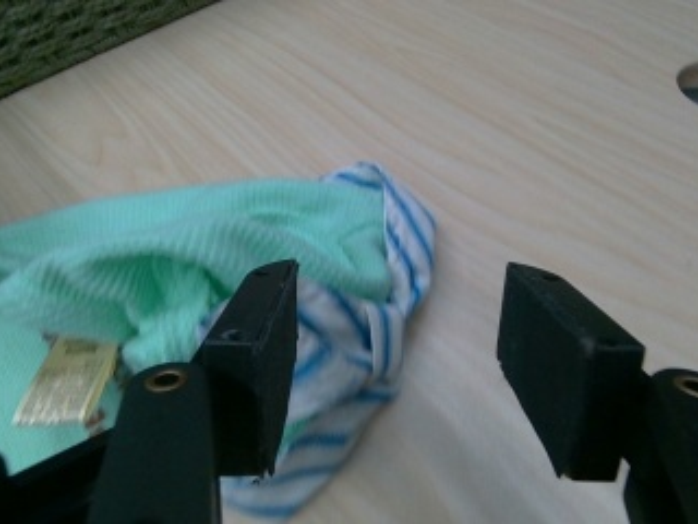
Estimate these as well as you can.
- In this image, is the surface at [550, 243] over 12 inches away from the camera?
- no
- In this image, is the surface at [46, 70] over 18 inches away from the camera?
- no
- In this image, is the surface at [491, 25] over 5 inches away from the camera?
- yes
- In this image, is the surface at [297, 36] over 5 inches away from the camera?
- yes
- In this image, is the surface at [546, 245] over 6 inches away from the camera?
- yes
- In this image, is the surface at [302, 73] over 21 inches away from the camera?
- no
